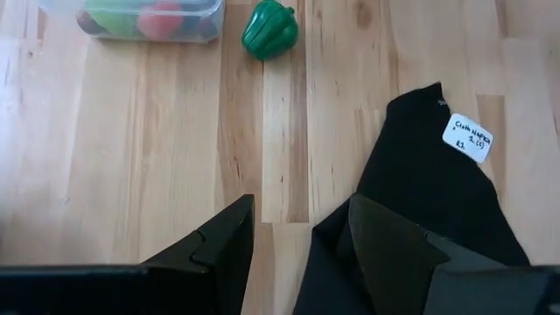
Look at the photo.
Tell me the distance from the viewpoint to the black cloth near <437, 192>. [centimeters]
Approximately 26.2 centimeters.
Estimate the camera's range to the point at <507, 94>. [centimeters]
Estimated at 30.1 centimeters.
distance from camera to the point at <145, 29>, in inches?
Maybe 10.2 inches.
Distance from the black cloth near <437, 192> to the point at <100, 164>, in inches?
The distance is about 12.2 inches.
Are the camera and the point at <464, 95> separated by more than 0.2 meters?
yes
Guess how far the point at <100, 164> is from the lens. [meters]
Approximately 0.255 meters.
